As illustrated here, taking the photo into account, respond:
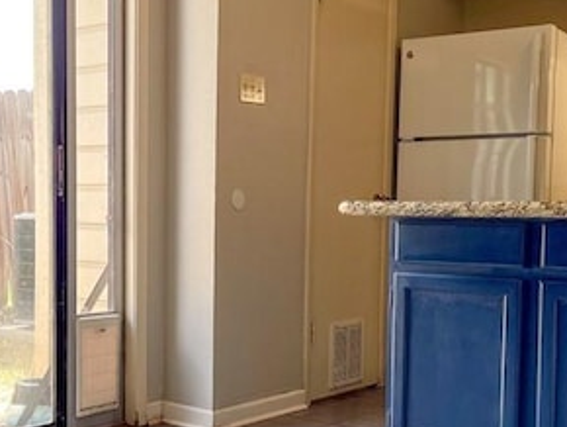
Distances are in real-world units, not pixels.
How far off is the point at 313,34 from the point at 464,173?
1.04 metres

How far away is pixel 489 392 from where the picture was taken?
272 centimetres

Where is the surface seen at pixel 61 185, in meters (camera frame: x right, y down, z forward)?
(-0.88, -0.11, 3.40)

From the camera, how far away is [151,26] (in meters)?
3.66

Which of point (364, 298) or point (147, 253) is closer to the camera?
point (147, 253)

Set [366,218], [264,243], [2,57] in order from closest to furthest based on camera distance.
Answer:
1. [2,57]
2. [264,243]
3. [366,218]

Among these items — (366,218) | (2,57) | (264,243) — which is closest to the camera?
(2,57)

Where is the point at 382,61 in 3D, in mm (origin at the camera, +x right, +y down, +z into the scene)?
(500, -774, 4636)

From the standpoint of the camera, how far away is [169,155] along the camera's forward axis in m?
3.71

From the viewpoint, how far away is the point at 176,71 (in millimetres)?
3696

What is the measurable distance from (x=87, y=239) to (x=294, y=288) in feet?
3.28

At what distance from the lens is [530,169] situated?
425 centimetres

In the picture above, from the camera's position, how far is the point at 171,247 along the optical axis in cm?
370

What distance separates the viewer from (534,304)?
265cm

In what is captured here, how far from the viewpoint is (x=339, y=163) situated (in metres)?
4.35

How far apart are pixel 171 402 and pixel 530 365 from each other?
5.38 feet

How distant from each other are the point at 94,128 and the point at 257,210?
773 millimetres

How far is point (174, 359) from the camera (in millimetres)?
3678

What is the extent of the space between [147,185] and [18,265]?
26.1 inches

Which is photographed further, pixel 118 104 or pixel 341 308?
pixel 341 308

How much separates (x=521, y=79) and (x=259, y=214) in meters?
1.45

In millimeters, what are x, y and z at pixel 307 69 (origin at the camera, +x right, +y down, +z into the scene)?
(104, -649, 4062)

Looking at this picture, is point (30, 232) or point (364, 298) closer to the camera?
point (30, 232)
